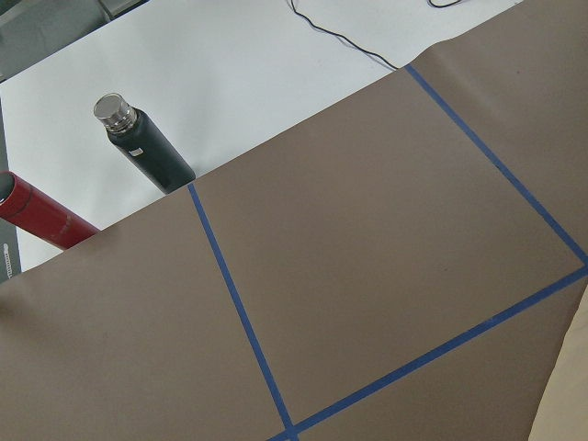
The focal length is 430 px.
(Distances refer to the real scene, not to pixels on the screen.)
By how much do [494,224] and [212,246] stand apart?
1.267ft

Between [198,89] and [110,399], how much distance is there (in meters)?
0.634

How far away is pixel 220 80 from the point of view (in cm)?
92.0

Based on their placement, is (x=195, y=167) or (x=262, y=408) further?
(x=195, y=167)

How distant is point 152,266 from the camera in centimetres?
63.7

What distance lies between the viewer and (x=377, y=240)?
57.3cm

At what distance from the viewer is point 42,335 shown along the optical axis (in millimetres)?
630

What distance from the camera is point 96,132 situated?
0.938m

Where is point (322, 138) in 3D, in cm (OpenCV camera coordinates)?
(4.3, -13.2, 66.6)

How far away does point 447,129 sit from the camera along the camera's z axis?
621mm

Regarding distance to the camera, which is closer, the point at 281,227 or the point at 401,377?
the point at 401,377

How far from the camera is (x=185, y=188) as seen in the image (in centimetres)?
68.5

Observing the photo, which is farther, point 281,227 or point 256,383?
point 281,227

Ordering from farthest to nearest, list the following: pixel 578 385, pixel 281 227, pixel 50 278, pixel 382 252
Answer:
1. pixel 50 278
2. pixel 281 227
3. pixel 382 252
4. pixel 578 385

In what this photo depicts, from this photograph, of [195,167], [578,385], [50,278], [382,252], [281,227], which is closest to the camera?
[578,385]

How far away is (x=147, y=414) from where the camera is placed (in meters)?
0.544

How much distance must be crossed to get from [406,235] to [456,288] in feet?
0.298

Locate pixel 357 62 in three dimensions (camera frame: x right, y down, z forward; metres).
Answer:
(0.126, -0.321, 0.852)

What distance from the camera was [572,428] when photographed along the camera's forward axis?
17.07 inches

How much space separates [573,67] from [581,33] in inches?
2.73

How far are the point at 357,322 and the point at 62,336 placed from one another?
427mm

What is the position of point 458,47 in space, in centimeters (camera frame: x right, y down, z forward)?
(26.2, -28.1, 68.1)

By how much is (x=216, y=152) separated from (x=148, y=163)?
0.165 meters
